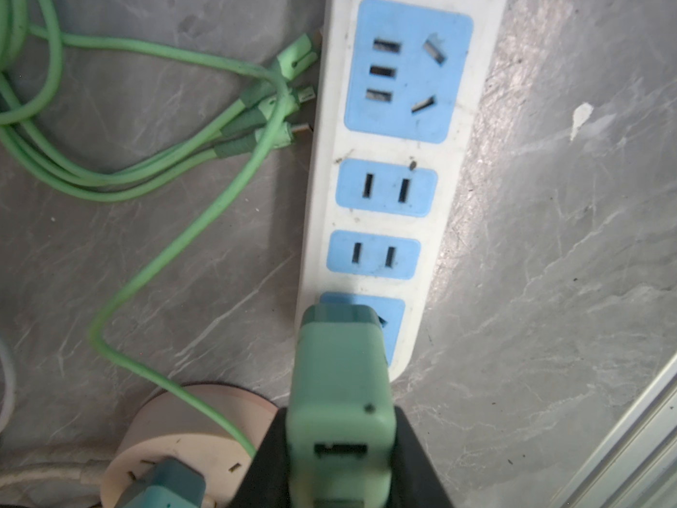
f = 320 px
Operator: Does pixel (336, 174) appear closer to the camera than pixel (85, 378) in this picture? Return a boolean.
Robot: true
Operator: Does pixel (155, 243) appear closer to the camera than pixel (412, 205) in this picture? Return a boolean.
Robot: false
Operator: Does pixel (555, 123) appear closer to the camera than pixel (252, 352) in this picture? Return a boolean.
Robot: true
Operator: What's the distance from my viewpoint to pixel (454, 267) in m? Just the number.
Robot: 0.157
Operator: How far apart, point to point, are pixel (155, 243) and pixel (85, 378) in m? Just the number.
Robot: 0.090
